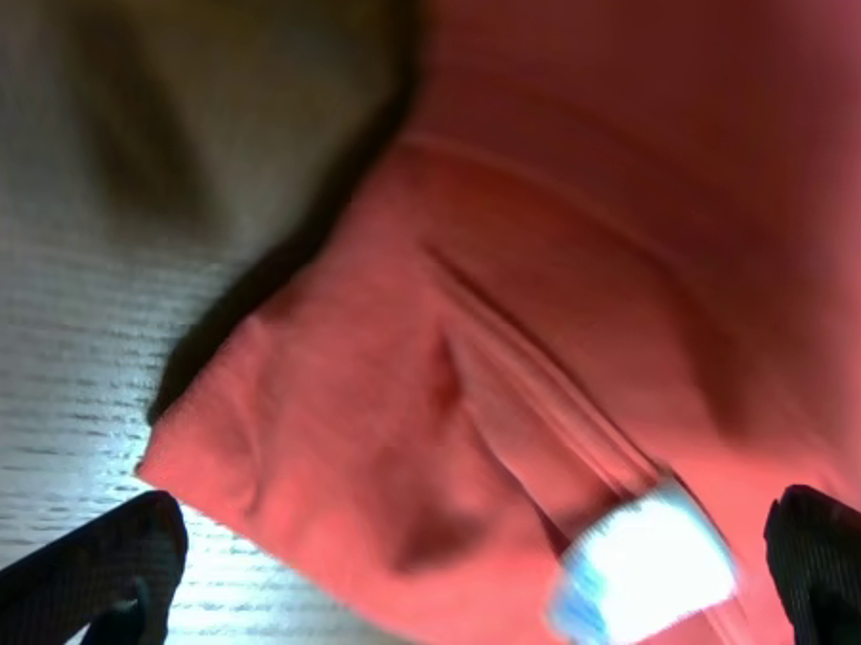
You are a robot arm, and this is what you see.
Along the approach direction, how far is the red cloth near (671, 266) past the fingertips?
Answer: About 9cm.
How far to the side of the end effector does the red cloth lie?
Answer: It's 6cm to the right.
